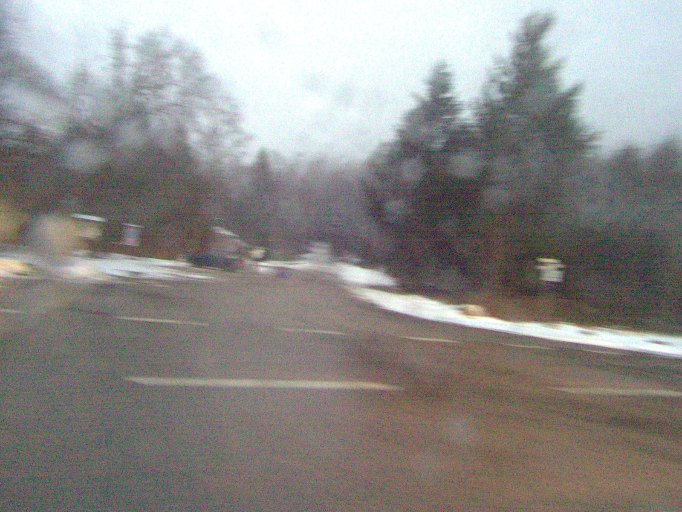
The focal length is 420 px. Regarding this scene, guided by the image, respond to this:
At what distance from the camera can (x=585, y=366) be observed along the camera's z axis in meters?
8.82

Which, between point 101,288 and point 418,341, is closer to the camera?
point 418,341

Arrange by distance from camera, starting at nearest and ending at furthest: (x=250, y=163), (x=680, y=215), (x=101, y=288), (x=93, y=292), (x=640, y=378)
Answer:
(x=640, y=378) → (x=93, y=292) → (x=101, y=288) → (x=680, y=215) → (x=250, y=163)

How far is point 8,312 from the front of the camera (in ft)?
22.8

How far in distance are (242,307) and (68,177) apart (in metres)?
14.6

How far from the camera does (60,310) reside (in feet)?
25.3

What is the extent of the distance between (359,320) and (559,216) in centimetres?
2495

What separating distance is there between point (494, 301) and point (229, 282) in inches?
488

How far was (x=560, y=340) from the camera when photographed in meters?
13.6

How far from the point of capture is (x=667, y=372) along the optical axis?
31.2 feet

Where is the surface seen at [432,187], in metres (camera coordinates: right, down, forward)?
(6.57, -4.72, 30.49)

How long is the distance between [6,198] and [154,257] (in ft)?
49.7

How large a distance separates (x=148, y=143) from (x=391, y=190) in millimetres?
17533

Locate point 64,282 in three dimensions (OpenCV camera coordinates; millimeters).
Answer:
(-8007, 734, 12186)

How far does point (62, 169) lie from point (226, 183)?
1223 cm

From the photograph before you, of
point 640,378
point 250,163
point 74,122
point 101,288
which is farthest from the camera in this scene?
point 250,163

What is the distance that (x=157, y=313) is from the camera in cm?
870

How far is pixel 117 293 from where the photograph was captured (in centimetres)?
1101

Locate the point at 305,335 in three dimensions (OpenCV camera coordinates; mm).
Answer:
(-716, 1556, 8567)

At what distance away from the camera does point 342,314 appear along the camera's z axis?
12.9m

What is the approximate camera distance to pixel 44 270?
45.6 ft

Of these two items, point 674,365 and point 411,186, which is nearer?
point 674,365
